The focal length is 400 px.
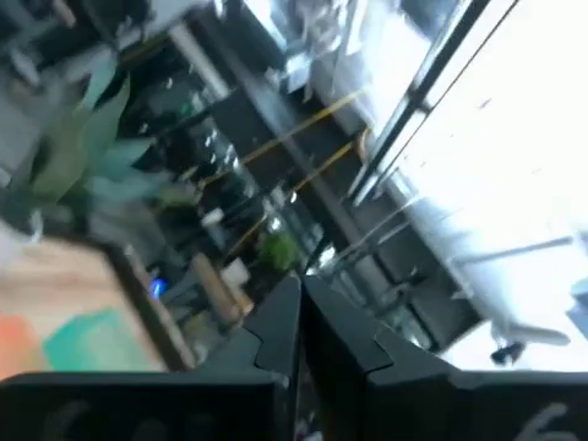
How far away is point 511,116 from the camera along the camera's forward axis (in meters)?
2.811

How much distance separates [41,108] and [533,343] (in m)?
5.298

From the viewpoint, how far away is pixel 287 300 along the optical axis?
8.7 cm

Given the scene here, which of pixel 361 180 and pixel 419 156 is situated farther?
pixel 361 180

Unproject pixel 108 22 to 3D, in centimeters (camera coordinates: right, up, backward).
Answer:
(-197.4, 210.5, -405.5)

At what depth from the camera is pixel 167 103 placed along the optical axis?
15.345 feet

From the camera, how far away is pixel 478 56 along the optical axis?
107.11 inches

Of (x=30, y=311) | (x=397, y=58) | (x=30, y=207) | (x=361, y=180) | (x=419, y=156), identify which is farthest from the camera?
(x=361, y=180)

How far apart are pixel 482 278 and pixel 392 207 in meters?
1.192

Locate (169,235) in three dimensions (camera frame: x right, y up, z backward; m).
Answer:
(-1.444, -0.178, -4.490)

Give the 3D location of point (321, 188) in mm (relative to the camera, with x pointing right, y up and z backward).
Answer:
(310, 378, -4692)

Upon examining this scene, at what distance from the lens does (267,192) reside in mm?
4615

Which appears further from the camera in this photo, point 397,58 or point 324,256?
point 324,256

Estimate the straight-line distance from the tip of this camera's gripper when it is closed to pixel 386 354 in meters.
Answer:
0.048

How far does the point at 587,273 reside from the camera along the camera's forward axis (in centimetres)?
313.3

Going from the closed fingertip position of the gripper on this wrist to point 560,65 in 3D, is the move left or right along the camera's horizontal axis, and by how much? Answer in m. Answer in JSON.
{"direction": "right", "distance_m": 1.472}

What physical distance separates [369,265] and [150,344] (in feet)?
13.297

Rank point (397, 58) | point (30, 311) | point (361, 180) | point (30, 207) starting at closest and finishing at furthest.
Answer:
1. point (30, 207)
2. point (30, 311)
3. point (397, 58)
4. point (361, 180)

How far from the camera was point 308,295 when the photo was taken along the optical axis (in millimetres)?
92

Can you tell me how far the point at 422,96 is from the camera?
3081mm

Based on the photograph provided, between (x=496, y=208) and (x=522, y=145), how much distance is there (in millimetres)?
766

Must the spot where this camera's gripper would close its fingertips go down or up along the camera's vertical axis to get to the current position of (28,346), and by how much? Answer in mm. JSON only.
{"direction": "down", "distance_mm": 82}

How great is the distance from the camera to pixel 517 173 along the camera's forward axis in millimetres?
3085

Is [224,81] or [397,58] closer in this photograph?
[397,58]

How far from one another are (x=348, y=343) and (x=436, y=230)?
4.623 m

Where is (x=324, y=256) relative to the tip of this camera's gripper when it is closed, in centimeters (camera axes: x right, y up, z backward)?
(32.9, -39.2, -445.4)

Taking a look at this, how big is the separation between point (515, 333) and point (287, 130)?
10.576 ft
